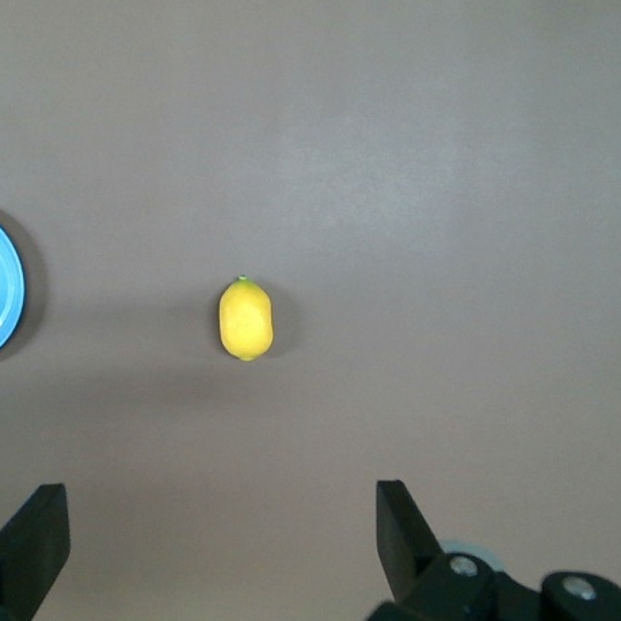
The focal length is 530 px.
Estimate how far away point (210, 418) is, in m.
0.62
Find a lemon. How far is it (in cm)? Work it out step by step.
Position in the image: (246, 319)
Edges: (246, 278), (246, 361)
Size in pixels = 361 - 278 = 83 px
Actual size ≈ 8.8 cm
Depth = focal length × actual size / size in pixels = 530 × 8.8 / 83 = 56.2 cm
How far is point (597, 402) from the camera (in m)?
0.61
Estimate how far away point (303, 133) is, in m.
0.59
